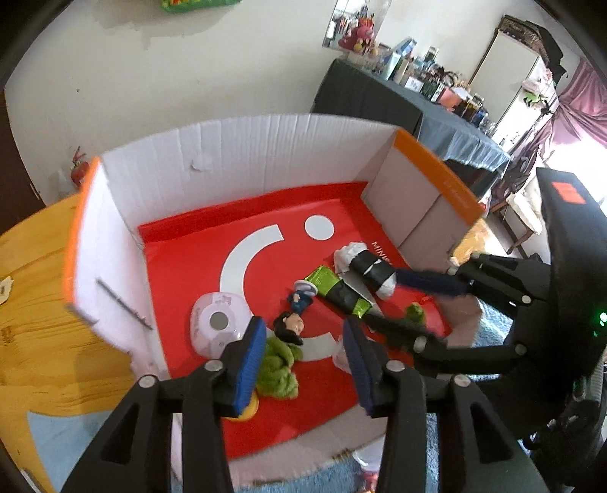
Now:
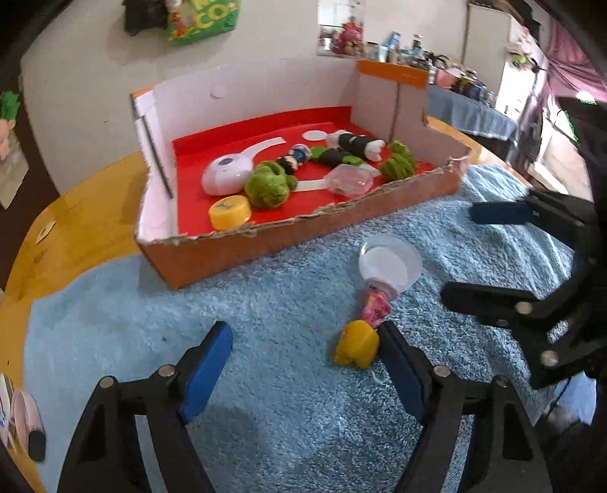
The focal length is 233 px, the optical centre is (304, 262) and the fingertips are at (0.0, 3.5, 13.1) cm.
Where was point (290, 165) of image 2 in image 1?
[299, 335]
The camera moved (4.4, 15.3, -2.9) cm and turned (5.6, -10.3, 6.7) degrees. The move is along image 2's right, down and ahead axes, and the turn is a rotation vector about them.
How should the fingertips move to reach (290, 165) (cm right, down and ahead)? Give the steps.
Same point in image 1: (299, 335)
Lens distortion: small
With the camera's turn undone = (299, 335) rotated by (-5.6, 10.3, -6.7) degrees = (352, 360)
Shift in y = 360 - 165 = 195 px
Pixels from centre = 360 - 262 = 98 px
Depth = (focal length * move down - pixels from centre * move ahead) / shift = (233 * 15.3 - 98 * (-2.9)) / 195 = (3564.9 - (-284.2)) / 195 = 3849.1 / 195 = 19.7 cm
Right of the camera: about -1.2 cm
Down from the camera: about -8.8 cm
From the fingertips = (right, down, depth) - fingertips = (-1.2, -8.8, 19.7) - (0.0, 3.5, 13.1) = (-1.2, -12.3, 6.6) cm
Between the fingers? no
